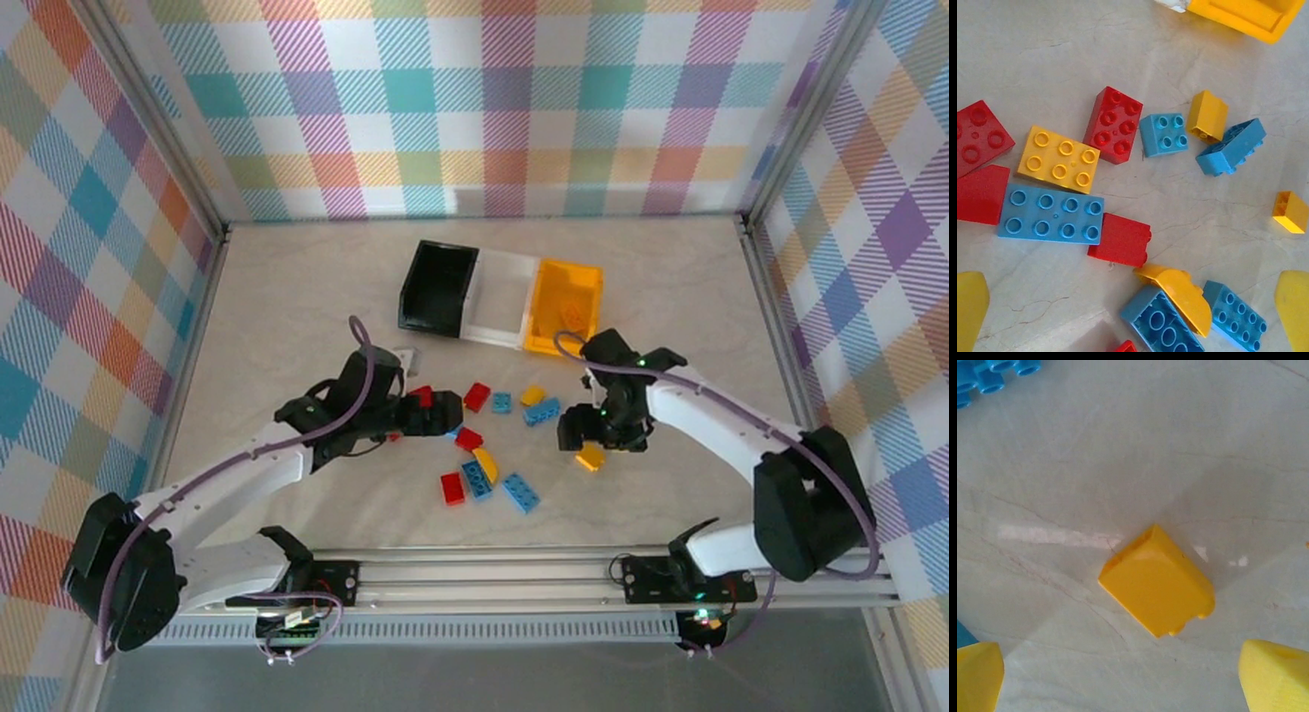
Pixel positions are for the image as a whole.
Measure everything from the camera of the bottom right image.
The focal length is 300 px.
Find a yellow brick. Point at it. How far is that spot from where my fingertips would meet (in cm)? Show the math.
Where the fingertips would meet: pixel (1119, 656), depth ≈ 9.3 cm
Yellow brick: pixel (1156, 581), depth ≈ 11.9 cm
Forward = object depth - fingertip depth = 11.9 - 9.3 = 2.6 cm
Right of the fingertips ≈ 1.5 cm
Down from the fingertips ≈ -2.0 cm
Straight-line distance = sqrt(forward^2 + right^2 + down^2) = sqrt(2.6^2 + 1.5^2 + (-2.0)^2) = 3.6 cm
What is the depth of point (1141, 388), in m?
0.105
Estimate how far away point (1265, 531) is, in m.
0.117
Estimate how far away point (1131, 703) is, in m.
0.174
